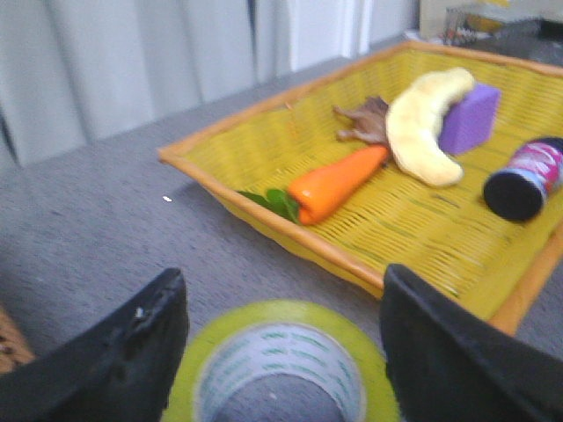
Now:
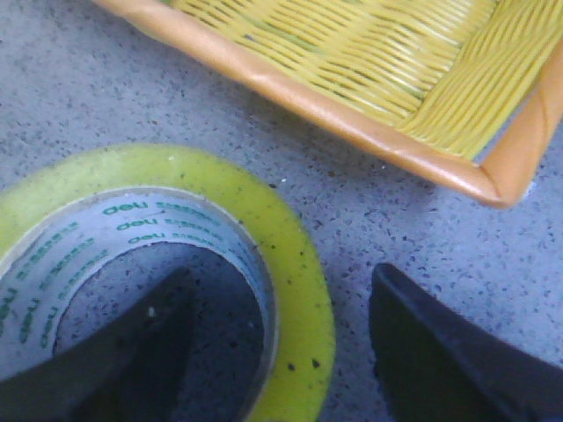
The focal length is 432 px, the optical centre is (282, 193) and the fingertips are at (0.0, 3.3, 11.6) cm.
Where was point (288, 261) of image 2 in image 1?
[370, 369]
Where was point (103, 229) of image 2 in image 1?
[256, 351]
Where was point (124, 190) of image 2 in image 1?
[277, 322]
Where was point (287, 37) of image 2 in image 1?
[366, 253]
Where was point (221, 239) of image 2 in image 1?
[325, 365]
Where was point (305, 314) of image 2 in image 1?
[381, 400]
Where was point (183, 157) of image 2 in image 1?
[309, 308]
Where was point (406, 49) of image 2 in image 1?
[447, 267]
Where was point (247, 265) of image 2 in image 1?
[342, 380]
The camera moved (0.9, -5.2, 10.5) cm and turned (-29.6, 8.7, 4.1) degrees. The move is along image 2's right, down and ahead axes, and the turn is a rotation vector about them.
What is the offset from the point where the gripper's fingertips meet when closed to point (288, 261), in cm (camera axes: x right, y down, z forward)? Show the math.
Same point in image 1: (370, 369)
Lens distortion: small
With the camera's turn undone = (370, 369) rotated by (29.6, -8.7, -4.1) degrees = (302, 132)
Shift in y = 132 - 261 = -129 px
Pixels from centre = 132 - 193 = -61 px
Depth = (focal length * move down - pixels from centre * move ahead) / shift = (432 * (-5.2) - (-61) * 10.5) / (-129) = (-2246.4 - (-640.5)) / (-129) = -1605.9 / (-129) = 12.4 cm
Right of the camera = (x - centre x) * depth / focal length = (288 - 282) * 12.4 / 432 = 0.2 cm
Down from the camera = (y - centre y) * depth / focal length = (261 - 193) * 12.4 / 432 = 2.0 cm
From the fingertips = (right, down, depth) - fingertips = (0.2, 2.0, 12.4) - (0.0, 3.3, 11.6) = (0.2, -1.3, 0.8) cm
Between the fingers? maybe
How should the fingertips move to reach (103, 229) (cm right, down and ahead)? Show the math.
Same point in image 1: (256, 351)
Lens distortion: small
With the camera's turn undone = (256, 351) rotated by (29.6, -8.7, -4.1) degrees = (194, 125)
Shift in y = 125 - 229 = -104 px
Pixels from centre = 125 - 193 = -68 px
Depth = (focal length * move down - pixels from centre * move ahead) / shift = (432 * (-5.2) - (-68) * 10.5) / (-104) = (-2246.4 - (-714)) / (-104) = -1532.4 / (-104) = 14.7 cm
Right of the camera = (x - centre x) * depth / focal length = (103 - 282) * 14.7 / 432 = -6.1 cm
Down from the camera = (y - centre y) * depth / focal length = (229 - 193) * 14.7 / 432 = 1.2 cm
From the fingertips = (right, down, depth) - fingertips = (-6.1, 1.2, 14.7) - (0.0, 3.3, 11.6) = (-6.1, -2.1, 3.1) cm
Between the fingers? no
